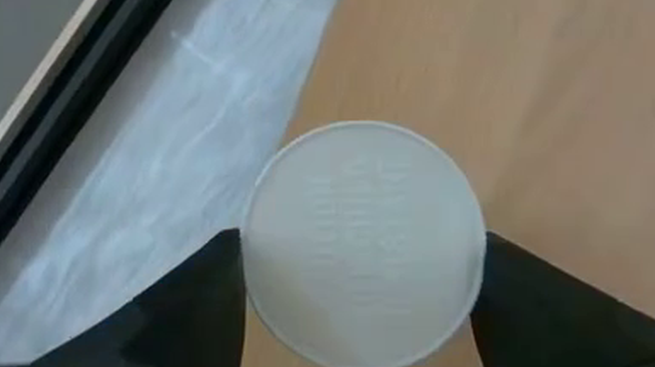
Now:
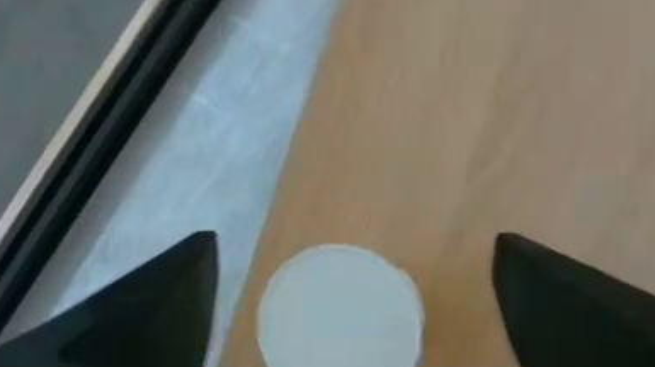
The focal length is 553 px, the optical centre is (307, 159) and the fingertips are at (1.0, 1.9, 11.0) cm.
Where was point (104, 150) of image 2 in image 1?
[83, 95]
